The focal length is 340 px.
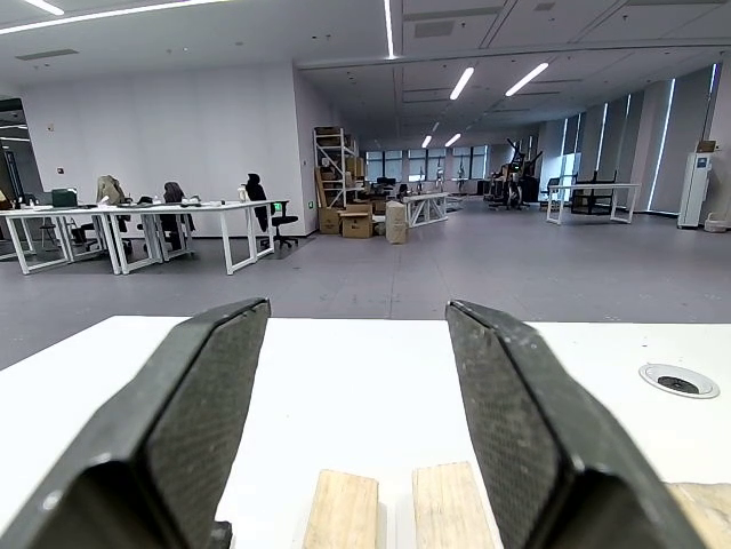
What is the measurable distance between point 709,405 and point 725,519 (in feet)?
0.553

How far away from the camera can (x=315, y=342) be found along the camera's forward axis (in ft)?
1.369

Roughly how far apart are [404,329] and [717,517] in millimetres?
309

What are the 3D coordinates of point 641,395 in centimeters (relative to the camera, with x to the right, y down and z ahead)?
(24.0, 8.9, 30.1)

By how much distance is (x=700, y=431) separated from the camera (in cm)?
25.6

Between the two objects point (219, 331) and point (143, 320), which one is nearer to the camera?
point (219, 331)

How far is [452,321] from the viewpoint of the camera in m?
0.094

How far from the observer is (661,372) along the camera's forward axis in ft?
1.085

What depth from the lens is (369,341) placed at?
41.6 centimetres

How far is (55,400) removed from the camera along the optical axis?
0.324 m

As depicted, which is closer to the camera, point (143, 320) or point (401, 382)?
point (401, 382)

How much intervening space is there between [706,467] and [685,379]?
0.124 metres

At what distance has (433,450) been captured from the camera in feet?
0.817

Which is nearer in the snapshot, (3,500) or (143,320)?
(3,500)

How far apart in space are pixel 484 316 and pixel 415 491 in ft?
0.512

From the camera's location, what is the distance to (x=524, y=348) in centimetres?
6.7

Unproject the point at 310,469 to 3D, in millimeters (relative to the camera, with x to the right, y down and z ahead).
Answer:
(-37, 121, 237)

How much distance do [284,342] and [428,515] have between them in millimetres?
280

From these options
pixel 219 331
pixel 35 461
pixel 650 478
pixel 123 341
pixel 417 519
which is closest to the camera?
pixel 650 478

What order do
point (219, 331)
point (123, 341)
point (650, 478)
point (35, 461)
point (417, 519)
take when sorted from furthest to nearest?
point (123, 341) → point (35, 461) → point (417, 519) → point (219, 331) → point (650, 478)

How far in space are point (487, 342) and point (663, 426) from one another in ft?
0.964

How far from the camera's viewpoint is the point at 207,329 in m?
0.071

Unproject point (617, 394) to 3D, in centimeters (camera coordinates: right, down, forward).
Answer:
(22.1, 8.9, 30.4)
